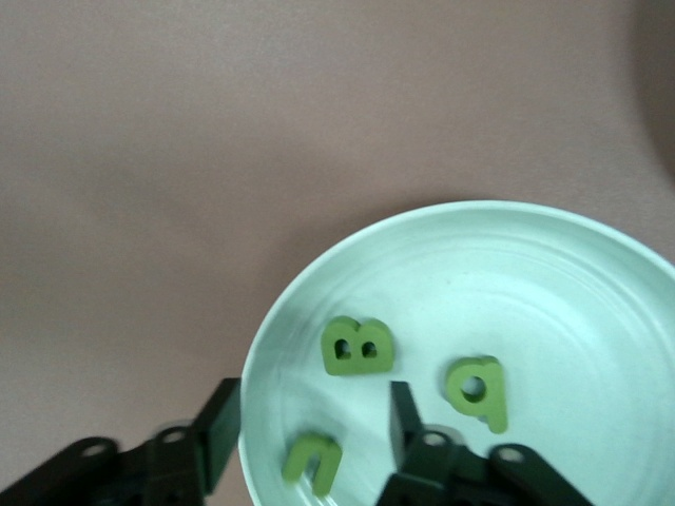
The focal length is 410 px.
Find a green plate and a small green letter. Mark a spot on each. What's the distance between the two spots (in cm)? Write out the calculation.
Green plate: at (540, 289), depth ≈ 16.5 cm
Small green letter: at (486, 403), depth ≈ 16.8 cm
Difference across the image ≈ 5.2 cm
Depth difference = 16.8 - 16.5 = 0.3 cm
Total distance = √(difference across the image² + depth difference²) = √(5.2² + 0.3²) = 5.2 cm
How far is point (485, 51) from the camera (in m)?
0.162
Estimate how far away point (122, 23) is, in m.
0.183
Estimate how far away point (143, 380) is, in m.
0.208
